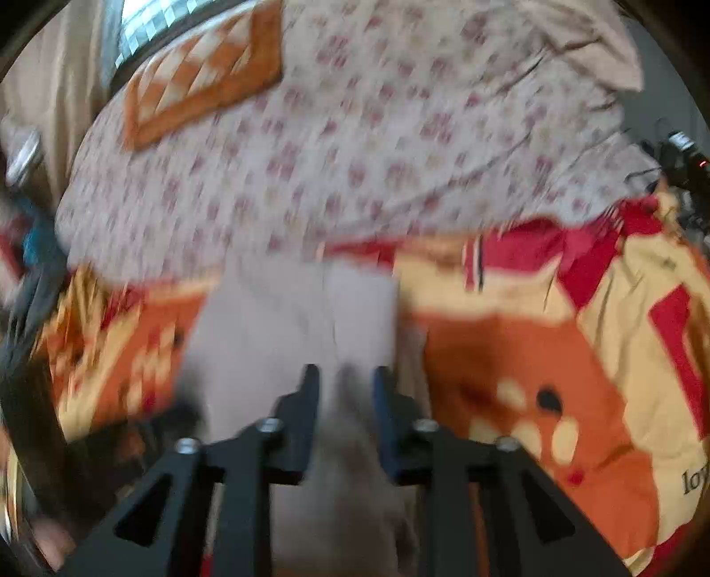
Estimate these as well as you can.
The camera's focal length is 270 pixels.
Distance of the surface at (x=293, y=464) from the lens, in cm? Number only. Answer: 6.8
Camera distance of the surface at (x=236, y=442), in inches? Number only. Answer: 2.8
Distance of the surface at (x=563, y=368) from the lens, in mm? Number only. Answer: 198
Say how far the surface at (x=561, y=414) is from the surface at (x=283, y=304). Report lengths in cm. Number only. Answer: 27.1
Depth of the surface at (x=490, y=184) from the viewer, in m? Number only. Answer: 0.349
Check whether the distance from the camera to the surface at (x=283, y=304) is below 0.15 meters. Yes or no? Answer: no
